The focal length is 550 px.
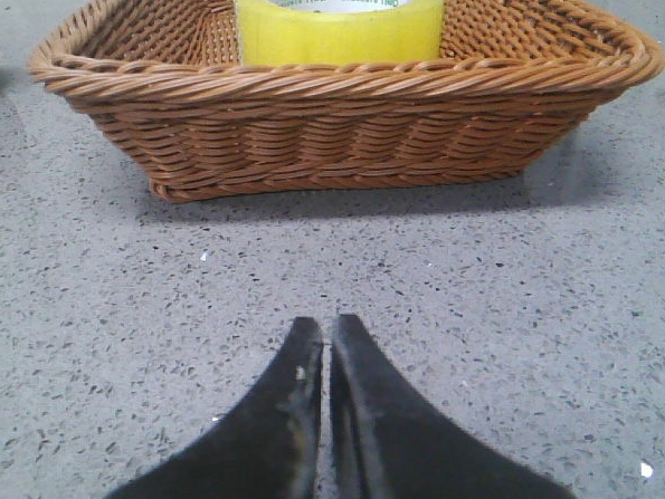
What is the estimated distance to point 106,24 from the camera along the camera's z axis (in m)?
0.26

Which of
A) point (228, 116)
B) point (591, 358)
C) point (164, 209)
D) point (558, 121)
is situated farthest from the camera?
point (164, 209)

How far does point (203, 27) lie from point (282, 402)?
1.310 feet

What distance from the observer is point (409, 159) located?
0.770 feet

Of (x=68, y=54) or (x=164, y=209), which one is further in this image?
(x=164, y=209)

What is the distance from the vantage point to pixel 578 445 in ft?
0.50

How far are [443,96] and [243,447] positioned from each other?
0.16m

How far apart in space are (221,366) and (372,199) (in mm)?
110

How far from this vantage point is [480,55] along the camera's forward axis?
13.14 inches

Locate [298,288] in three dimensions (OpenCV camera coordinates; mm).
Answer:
(-12, 14, 200)

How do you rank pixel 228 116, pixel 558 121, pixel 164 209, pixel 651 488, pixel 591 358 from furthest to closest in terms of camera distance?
1. pixel 164 209
2. pixel 558 121
3. pixel 228 116
4. pixel 591 358
5. pixel 651 488

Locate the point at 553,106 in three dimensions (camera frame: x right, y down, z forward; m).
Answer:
(0.083, -0.054, 0.208)

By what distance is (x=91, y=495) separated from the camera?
13.9 cm

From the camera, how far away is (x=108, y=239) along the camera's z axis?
0.22 metres

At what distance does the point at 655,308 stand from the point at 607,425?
0.193 ft

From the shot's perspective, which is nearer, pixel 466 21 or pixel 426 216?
pixel 426 216

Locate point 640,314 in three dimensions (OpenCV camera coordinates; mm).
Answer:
(105, 22, 192)

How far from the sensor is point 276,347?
0.18 metres

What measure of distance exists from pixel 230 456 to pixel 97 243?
7.07 inches

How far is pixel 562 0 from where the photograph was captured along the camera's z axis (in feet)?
0.90

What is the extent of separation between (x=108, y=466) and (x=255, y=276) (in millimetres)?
81

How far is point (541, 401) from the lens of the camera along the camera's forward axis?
16.3cm

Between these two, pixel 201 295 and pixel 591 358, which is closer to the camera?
pixel 591 358
